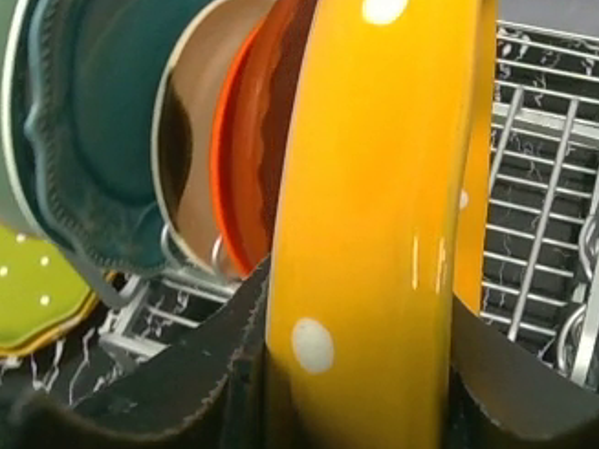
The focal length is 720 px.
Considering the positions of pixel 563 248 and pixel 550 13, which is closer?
pixel 563 248

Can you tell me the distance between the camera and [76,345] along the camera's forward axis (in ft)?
1.96

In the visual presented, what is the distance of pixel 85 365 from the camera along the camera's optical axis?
58.8 cm

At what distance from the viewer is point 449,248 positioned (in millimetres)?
90

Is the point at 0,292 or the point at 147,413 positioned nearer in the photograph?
the point at 147,413

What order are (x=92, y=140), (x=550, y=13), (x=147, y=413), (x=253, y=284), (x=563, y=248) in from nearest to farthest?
(x=147, y=413)
(x=253, y=284)
(x=92, y=140)
(x=563, y=248)
(x=550, y=13)

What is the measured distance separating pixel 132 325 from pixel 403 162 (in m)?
0.48

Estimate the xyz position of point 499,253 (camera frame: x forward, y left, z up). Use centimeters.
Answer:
(57.5, -16.2, -2.4)

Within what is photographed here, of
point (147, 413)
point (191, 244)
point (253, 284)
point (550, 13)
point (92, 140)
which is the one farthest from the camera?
point (550, 13)

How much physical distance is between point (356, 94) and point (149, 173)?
0.28m

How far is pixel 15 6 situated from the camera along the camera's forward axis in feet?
0.96

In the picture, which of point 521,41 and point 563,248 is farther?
point 521,41

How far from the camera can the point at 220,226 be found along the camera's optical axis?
12.36 inches

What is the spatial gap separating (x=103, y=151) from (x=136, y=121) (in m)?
0.02

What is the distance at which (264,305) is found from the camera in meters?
0.12

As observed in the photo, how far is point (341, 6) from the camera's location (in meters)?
0.10

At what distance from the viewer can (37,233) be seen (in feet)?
1.08

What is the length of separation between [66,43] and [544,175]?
444 millimetres

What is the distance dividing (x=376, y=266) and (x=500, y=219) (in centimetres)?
52.8

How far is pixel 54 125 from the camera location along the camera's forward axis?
28.1 cm

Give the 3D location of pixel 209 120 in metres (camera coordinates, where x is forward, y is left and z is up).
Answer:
(0.342, 0.042, 0.050)

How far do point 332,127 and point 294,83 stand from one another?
17.9cm

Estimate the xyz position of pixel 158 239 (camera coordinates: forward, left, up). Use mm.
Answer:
(366, 70, -7)
